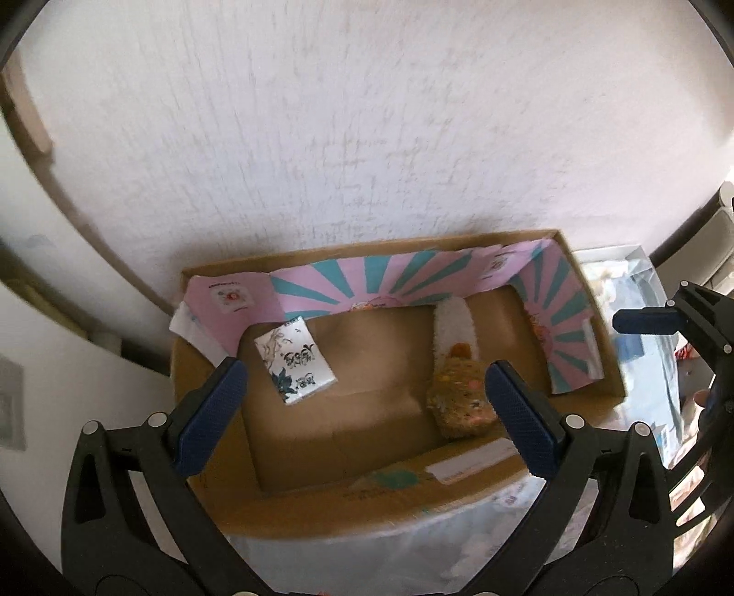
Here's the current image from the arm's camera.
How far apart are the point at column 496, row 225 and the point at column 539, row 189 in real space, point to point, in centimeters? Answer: 5.7 cm
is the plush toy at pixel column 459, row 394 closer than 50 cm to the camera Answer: yes
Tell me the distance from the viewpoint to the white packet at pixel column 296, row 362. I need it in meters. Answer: 0.237 m
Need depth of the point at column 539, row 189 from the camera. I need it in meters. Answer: 0.208 m
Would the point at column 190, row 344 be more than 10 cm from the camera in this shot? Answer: yes
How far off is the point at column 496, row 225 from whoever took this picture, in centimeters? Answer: 24.3 cm
